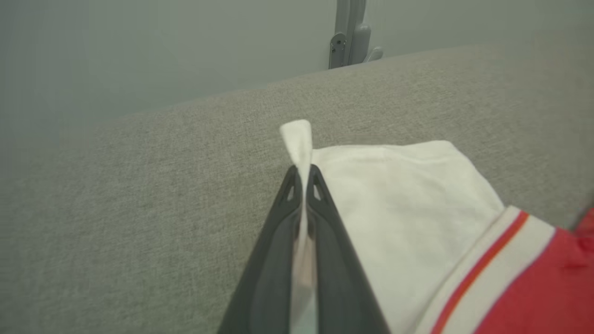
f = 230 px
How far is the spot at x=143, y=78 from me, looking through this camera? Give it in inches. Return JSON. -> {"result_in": 16.7}
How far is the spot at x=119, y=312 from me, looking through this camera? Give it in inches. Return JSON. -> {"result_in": 3.7}
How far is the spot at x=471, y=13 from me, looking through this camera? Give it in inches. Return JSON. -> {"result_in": 20.8}
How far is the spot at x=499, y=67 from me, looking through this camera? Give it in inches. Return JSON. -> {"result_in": 7.5}
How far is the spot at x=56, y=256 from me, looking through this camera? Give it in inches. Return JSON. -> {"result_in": 4.2}
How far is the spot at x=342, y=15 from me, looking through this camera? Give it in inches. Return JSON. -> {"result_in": 17.7}
